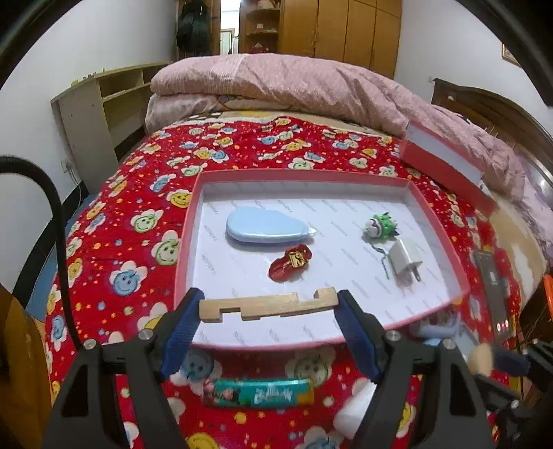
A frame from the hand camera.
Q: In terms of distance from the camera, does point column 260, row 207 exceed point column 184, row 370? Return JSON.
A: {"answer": true}
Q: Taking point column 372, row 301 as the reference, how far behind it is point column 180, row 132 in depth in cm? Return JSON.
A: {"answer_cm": 24.6}
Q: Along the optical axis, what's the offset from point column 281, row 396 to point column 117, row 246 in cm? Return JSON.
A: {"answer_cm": 7.0}
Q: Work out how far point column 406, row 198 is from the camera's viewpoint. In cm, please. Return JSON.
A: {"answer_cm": 25.3}
